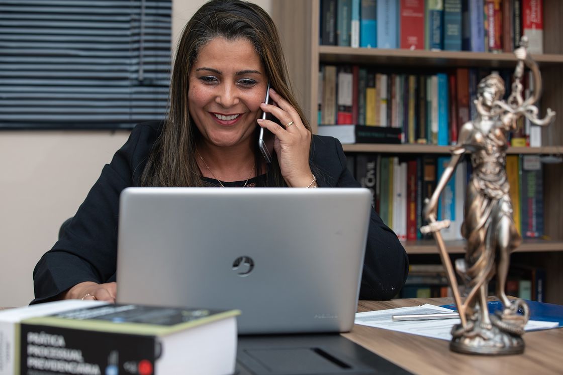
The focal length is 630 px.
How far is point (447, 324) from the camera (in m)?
1.00
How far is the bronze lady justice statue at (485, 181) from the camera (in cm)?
78.1
